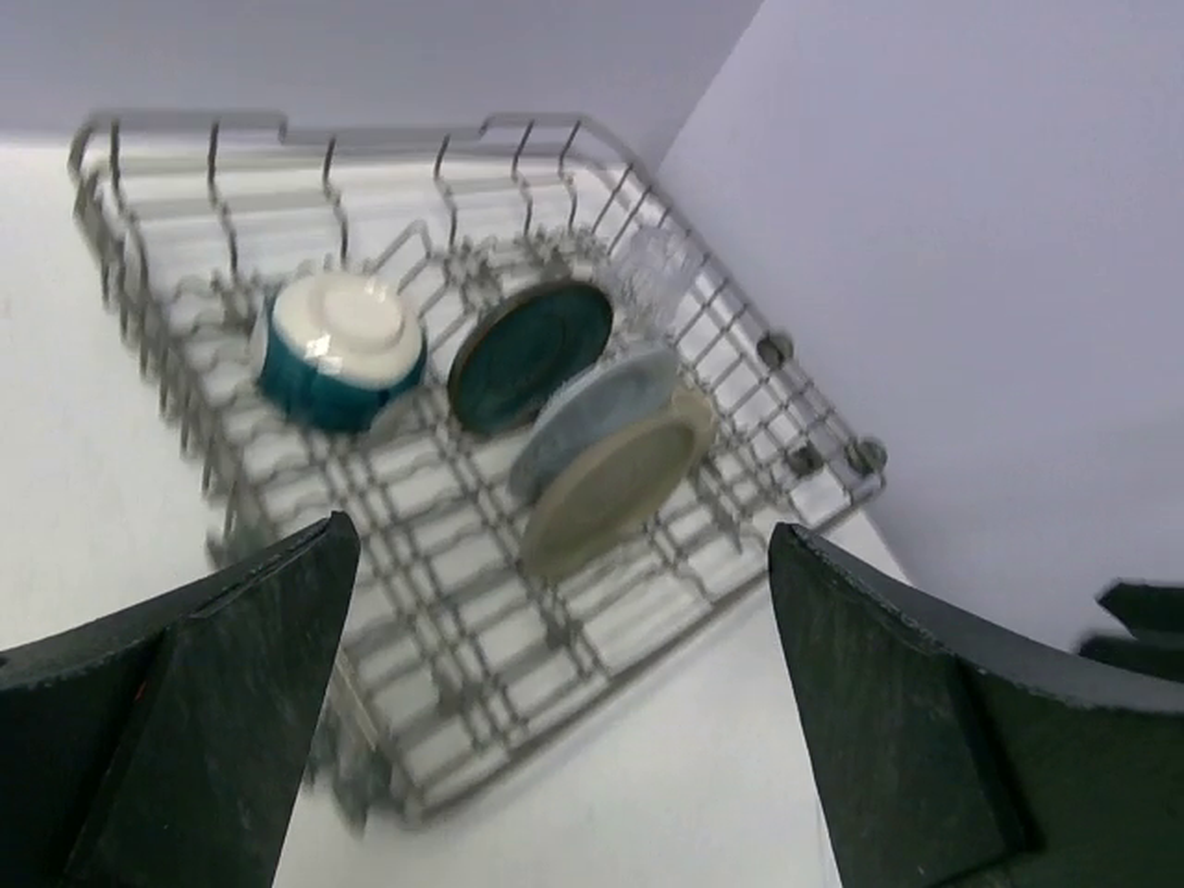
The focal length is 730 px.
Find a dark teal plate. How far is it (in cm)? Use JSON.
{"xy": [548, 332], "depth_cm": 50.9}
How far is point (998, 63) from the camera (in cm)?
57.7
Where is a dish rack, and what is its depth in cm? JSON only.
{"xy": [470, 661], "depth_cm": 44.7}
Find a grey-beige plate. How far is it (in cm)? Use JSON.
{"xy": [611, 491], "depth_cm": 47.9}
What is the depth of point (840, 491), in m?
0.71
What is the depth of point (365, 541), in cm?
45.6
